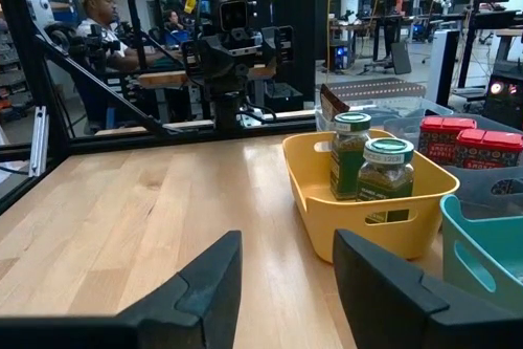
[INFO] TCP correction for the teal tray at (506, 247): 229 millimeters to the right, 106 millimeters down.
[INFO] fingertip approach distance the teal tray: 179 millimeters.
